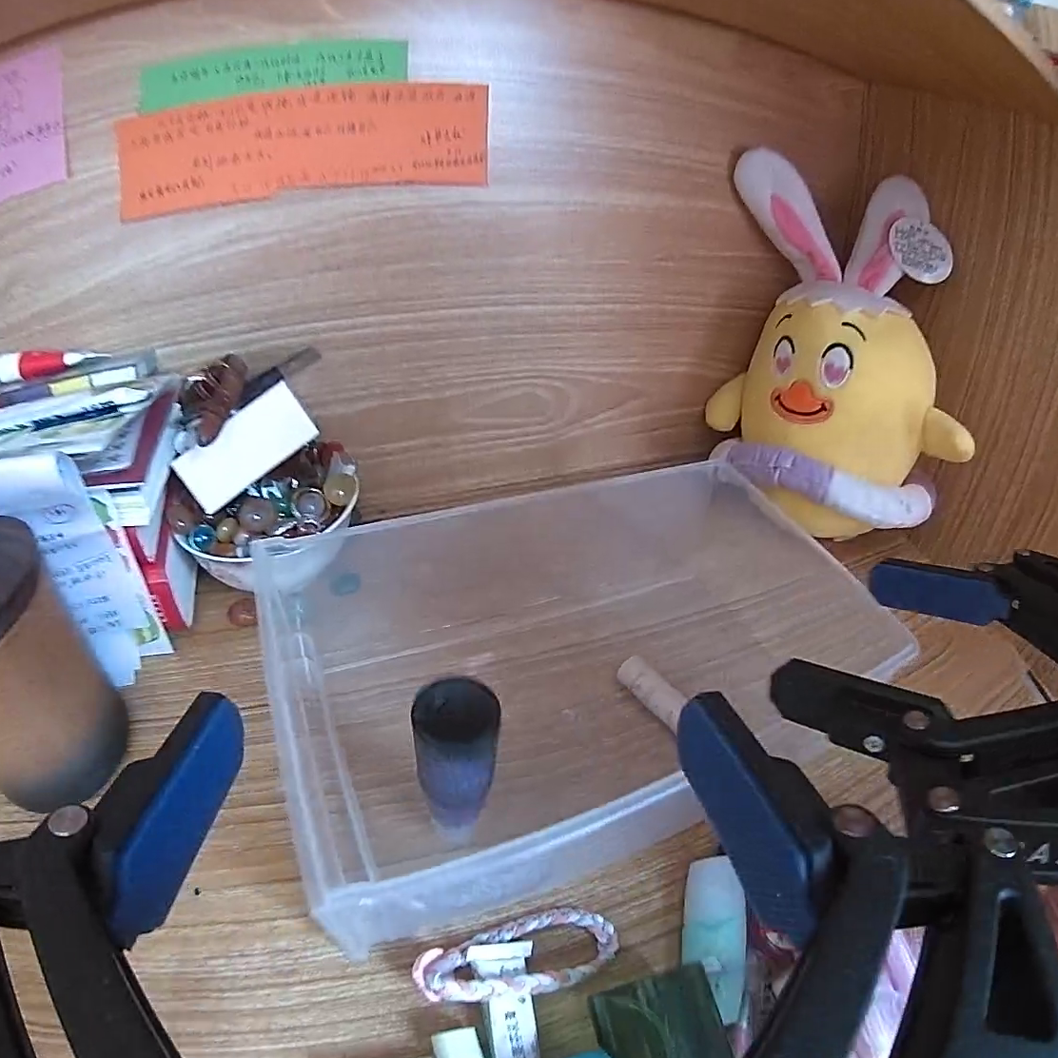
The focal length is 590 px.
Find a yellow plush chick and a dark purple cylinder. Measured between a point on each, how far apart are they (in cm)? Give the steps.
Yellow plush chick: pixel (833, 421), depth ≈ 30.8 cm
Dark purple cylinder: pixel (458, 763), depth ≈ 15.8 cm
Difference in the image plane ≈ 27.2 cm
Depth difference = 30.8 - 15.8 = 15.0 cm
Total distance = √(difference in the image plane² + depth difference²) = √(27.2² + 15.0²) = 31.1 cm
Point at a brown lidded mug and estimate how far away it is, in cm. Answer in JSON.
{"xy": [6, 668], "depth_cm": 16.2}
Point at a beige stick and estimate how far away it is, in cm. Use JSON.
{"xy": [653, 692], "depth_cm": 26.9}
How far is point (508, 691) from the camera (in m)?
0.280
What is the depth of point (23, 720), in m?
0.174
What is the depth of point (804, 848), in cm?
6.3
